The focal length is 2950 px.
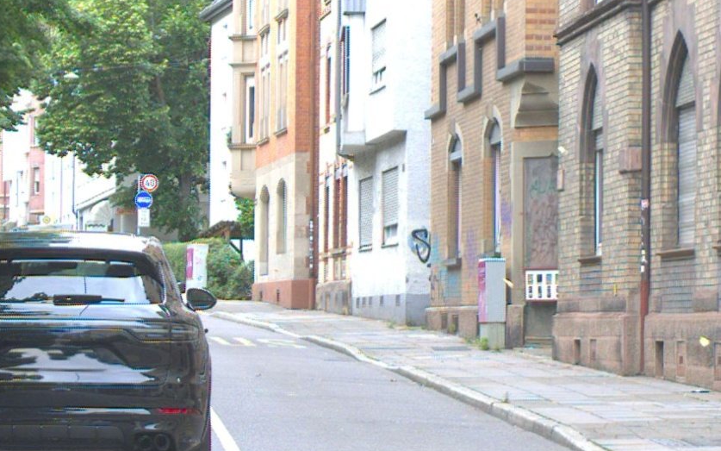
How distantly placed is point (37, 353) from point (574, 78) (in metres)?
27.7

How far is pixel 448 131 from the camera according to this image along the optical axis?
190ft

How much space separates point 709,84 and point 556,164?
1031cm

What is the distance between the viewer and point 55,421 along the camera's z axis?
57.8 ft

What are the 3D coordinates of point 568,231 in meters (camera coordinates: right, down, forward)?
(3.16, 0.09, 45.04)

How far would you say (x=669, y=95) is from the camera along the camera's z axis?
119 ft

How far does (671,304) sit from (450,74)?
22216 millimetres

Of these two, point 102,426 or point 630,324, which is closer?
point 102,426

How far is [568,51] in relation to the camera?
4442cm

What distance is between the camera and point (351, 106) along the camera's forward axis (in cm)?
7379

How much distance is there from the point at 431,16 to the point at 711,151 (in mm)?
23089

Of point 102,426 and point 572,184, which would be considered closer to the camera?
point 102,426

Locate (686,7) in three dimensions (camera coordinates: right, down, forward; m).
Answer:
(3.89, -2.59, 35.57)

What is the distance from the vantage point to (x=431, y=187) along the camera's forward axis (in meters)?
58.0

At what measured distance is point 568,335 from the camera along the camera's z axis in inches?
1770

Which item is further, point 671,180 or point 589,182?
point 589,182

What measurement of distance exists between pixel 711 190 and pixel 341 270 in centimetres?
4287

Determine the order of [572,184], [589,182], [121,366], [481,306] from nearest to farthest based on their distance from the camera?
[121,366] → [589,182] → [572,184] → [481,306]

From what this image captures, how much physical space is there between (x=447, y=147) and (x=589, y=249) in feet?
55.9

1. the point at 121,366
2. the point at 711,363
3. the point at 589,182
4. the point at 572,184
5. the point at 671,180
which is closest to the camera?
the point at 121,366

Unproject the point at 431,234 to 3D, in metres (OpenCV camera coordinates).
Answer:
(1.39, 0.16, 57.79)

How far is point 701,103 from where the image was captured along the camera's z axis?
116ft

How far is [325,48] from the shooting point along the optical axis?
255ft
